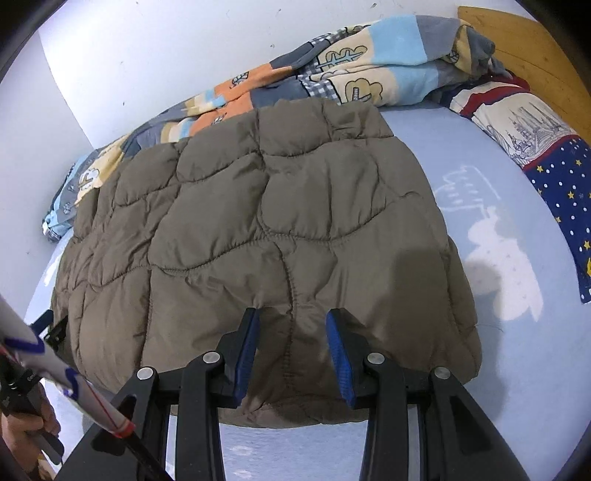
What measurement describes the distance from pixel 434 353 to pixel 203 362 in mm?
116

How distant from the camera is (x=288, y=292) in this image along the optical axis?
12.7cm

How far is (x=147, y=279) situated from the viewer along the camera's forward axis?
0.139 meters

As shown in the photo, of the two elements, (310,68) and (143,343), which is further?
(310,68)

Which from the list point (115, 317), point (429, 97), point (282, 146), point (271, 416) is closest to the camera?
point (271, 416)

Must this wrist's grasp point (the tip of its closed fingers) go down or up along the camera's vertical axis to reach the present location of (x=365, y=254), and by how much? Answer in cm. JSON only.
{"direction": "up", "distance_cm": 3.7}

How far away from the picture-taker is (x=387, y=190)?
151 millimetres

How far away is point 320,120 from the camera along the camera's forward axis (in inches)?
7.39

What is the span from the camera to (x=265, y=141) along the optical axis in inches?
7.26

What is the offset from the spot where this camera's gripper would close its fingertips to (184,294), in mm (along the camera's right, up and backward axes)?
(-68, 12, 0)

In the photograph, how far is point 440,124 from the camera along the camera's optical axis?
33.9 centimetres

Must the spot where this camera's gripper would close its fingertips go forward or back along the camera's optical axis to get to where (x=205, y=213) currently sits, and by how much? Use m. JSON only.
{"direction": "forward", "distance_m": 0.027}

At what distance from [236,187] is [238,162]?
0.100ft

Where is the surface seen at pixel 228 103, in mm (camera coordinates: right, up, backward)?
(-150, 358, -437)

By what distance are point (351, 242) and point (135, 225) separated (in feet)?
0.598

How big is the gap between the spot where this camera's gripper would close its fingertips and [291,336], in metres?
0.014

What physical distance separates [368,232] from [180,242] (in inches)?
5.08

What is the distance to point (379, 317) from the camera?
0.111 metres

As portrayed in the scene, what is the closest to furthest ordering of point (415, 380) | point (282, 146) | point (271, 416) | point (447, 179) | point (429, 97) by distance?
point (415, 380)
point (271, 416)
point (282, 146)
point (447, 179)
point (429, 97)

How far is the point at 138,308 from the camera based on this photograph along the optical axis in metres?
0.127

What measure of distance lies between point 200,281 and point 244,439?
0.451ft

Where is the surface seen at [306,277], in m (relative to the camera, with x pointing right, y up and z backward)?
(0.008, -0.013, -0.130)

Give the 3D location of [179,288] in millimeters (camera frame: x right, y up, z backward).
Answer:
(-72, -21, -133)

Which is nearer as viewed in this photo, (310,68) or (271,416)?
(271,416)

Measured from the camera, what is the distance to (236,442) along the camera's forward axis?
139mm

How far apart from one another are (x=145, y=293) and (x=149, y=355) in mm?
43

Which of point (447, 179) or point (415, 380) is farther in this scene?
point (447, 179)
